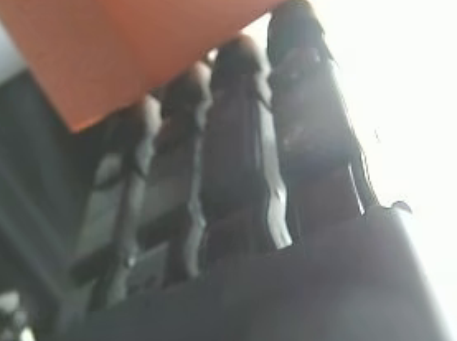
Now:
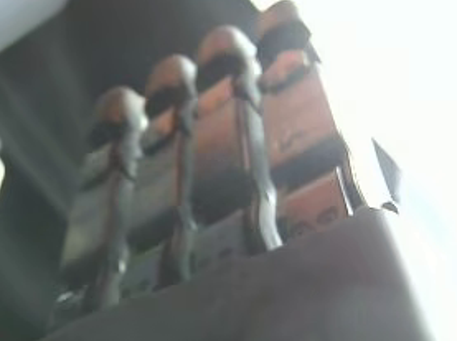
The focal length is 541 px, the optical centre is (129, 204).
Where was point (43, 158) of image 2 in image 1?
[13, 207]
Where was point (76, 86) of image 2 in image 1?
[49, 137]
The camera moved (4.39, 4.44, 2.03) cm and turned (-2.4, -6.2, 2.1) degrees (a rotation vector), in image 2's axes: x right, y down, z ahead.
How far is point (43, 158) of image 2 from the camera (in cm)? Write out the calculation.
Same point in image 1: (13, 207)
Lens distortion: small
Corrected for the turn = (13, 207) rotated by (2.4, 6.2, -2.1) degrees = (73, 188)
Parallax in x = 73 - 43 = 30 px
Pixels from centre = 73 - 129 = -56 px
Depth = (focal length * move right - pixels from centre * move ahead) / parallax = (541 * 4.39 - (-56) * 2.03) / 30 = (2374.99 - (-113.68)) / 30 = 2488.67 / 30 = 83.0 cm
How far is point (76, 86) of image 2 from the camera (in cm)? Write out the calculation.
Same point in image 1: (49, 137)
Lens distortion: small
Corrected for the turn = (49, 137) rotated by (2.4, 6.2, -2.1) degrees = (105, 117)
Parallax in y = 117 - 86 = 31 px
Pixels from centre = 117 - 204 = -87 px
Depth = (focal length * move down - pixels from centre * move ahead) / parallax = (541 * 4.44 - (-87) * 2.03) / 31 = (2402.04 - (-176.61)) / 31 = 2578.65 / 31 = 83.2 cm
